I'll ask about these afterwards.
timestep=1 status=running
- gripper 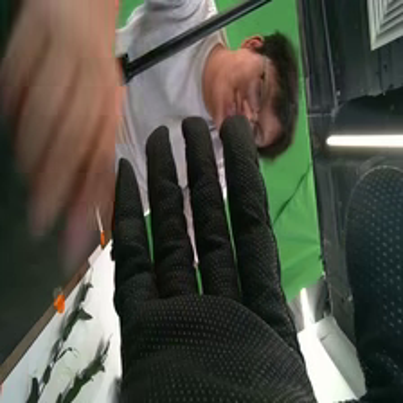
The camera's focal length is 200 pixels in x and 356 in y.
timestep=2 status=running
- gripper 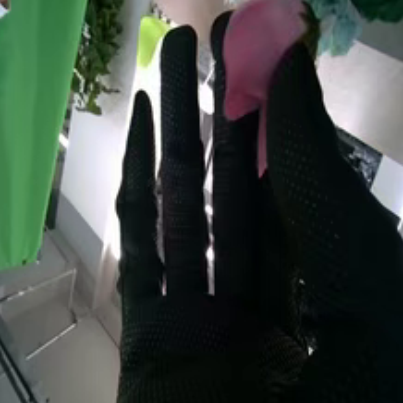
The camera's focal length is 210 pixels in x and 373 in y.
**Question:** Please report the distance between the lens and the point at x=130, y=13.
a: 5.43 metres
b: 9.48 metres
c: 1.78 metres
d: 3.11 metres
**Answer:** c

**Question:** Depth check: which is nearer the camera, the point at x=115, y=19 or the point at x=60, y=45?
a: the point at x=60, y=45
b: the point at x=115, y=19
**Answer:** a

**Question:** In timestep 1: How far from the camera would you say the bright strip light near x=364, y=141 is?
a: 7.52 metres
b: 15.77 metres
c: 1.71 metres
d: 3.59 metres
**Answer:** c

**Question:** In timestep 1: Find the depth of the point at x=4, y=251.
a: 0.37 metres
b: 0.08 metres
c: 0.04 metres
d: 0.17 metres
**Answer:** d

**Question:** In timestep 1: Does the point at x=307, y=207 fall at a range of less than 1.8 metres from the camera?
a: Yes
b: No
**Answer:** a

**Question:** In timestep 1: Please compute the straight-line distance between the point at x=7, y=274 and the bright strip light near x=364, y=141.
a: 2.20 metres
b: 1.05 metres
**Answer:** a

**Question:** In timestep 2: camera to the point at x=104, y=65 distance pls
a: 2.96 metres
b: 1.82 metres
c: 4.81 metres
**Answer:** b

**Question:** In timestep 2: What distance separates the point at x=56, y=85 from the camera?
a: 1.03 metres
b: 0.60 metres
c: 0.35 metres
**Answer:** a

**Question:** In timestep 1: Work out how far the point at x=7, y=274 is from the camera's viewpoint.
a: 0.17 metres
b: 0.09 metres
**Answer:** a

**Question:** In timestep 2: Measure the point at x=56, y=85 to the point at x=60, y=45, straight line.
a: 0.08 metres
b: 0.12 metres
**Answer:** b

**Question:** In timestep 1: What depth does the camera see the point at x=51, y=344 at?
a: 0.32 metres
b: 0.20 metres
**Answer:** b

